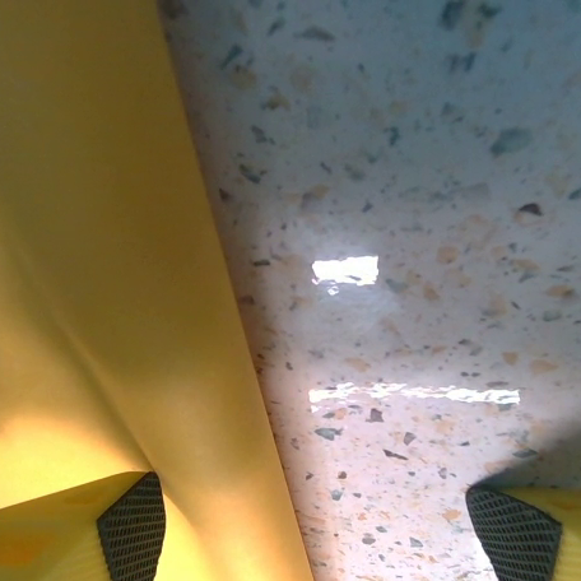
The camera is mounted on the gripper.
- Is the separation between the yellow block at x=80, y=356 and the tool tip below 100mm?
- Yes
